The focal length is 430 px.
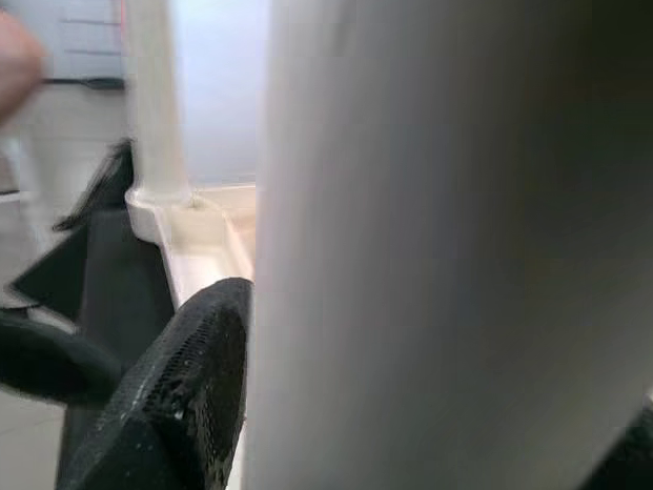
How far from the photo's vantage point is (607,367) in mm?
60

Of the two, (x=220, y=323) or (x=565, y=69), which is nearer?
(x=565, y=69)

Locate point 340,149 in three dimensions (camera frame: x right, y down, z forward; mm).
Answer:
(2, -12, 56)

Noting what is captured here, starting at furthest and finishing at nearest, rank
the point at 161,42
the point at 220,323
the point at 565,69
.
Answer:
1. the point at 161,42
2. the point at 220,323
3. the point at 565,69

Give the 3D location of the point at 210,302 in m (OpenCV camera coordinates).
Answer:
(-0.021, 0.010, 0.078)

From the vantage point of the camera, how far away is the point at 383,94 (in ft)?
0.164

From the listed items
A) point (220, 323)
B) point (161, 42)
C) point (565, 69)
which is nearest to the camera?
point (565, 69)

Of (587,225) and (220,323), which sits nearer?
(587,225)

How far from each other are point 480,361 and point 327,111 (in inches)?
1.50

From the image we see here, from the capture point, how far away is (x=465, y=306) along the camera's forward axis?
5.2cm

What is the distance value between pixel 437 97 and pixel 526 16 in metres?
0.011

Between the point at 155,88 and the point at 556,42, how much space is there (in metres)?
0.338

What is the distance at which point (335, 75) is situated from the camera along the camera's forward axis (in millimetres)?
53

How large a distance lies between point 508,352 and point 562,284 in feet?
0.036

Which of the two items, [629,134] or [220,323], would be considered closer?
[629,134]

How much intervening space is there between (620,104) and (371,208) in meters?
0.029

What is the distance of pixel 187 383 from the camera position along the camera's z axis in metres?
0.063

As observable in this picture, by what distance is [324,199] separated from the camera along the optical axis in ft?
0.195

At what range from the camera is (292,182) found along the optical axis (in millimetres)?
65

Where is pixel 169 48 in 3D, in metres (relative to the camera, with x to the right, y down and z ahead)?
(-0.119, -0.149, 0.318)

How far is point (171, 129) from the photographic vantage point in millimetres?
341

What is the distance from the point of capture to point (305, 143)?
0.061 metres

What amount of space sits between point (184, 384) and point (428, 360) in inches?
1.39
